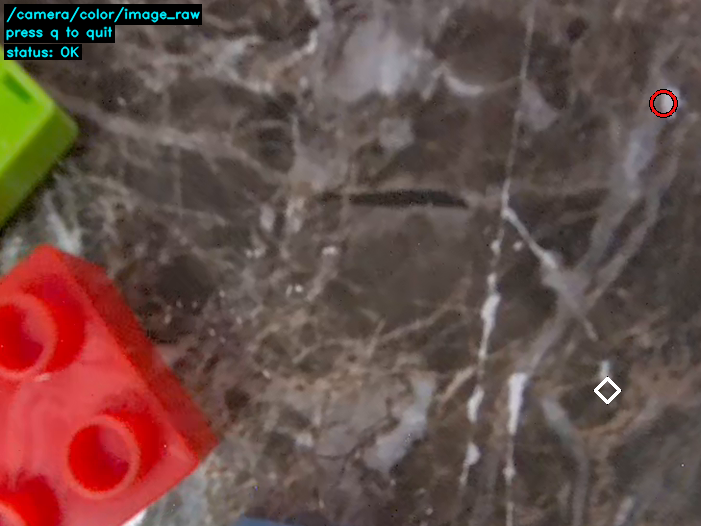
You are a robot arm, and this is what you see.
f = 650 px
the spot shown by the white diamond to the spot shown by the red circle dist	4 cm
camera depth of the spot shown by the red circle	10 cm
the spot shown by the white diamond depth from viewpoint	10 cm
